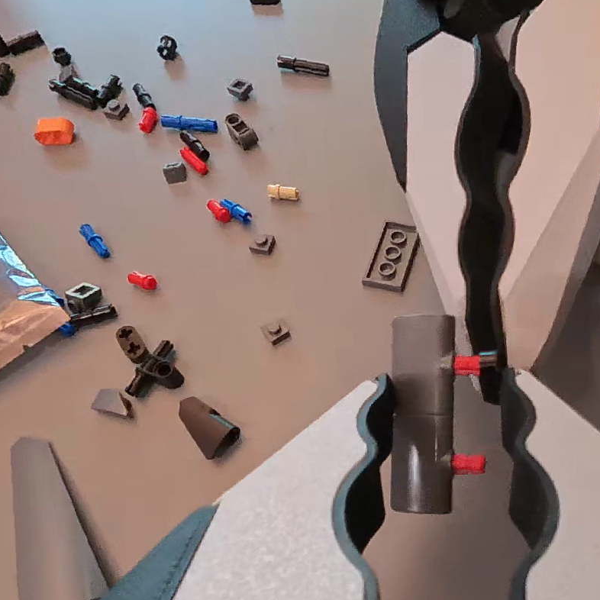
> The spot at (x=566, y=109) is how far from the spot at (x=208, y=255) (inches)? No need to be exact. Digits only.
6
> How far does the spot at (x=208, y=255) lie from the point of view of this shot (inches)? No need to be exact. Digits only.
11
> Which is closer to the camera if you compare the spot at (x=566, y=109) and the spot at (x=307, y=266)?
spot at (x=566, y=109)
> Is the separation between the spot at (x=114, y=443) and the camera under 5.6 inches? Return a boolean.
false
